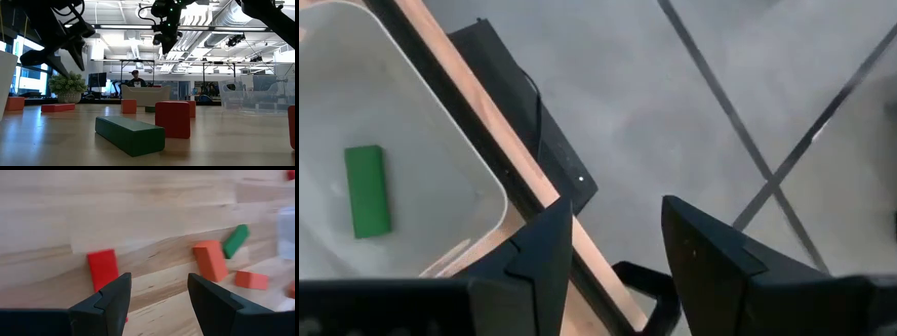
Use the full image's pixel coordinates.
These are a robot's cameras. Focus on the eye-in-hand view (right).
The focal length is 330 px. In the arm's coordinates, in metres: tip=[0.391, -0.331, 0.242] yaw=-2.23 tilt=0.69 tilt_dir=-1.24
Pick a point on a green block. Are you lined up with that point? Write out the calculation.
Green block: at (365, 191)
Spot straight below the gripper: (497, 216)
Error right in the picture ~ -0.111 m
Error up in the picture ~ 0.019 m
Picture right, in the arm's axes = (cos(yaw), sin(yaw)) = (cos(-2.23), sin(-2.23)) = (-0.612, -0.790)
Picture up, in the arm's axes = (-sin(yaw), cos(yaw)) = (0.790, -0.612)
Move = error right * picture right + error up * picture up = -0.111 * (-0.612, -0.790) + 0.019 * (0.790, -0.612) = (0.083, 0.076) m
New position = tip + move = (0.391, -0.331) + (0.083, 0.076) = (0.474, -0.255) m
Length of the move = sqrt(0.083**2 + 0.076**2) = 0.113 m
Lined up (within 0.02 m)? 0.113 >= 0.02, so no
